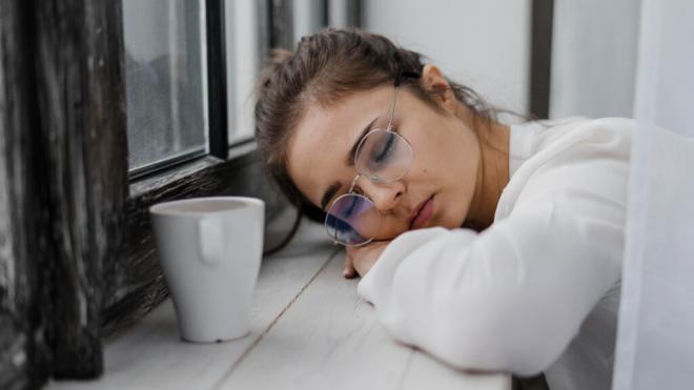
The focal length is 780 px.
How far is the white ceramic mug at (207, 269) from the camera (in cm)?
66.8
